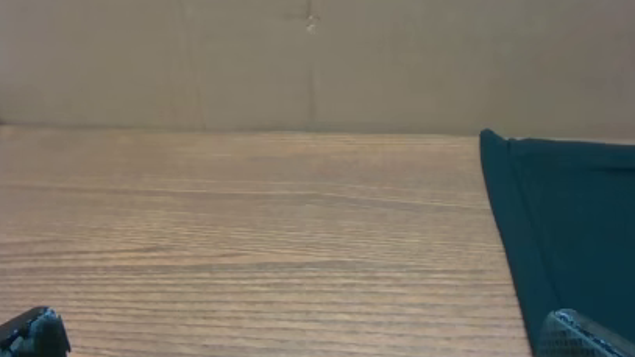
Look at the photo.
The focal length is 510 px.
Of the spot at pixel [175, 270] and the spot at pixel [16, 42], the one with the larger depth is the spot at pixel [16, 42].
The estimated depth of the spot at pixel [470, 307] from the camera is 36.2 cm.
Of the pair the spot at pixel [353, 117] and the spot at pixel [490, 309], the one farther out is the spot at pixel [353, 117].
The distance from the camera to the spot at pixel [582, 105] comes out to 58.7 cm.
The spot at pixel [514, 67] appears at a camera distance of 57.7 cm.
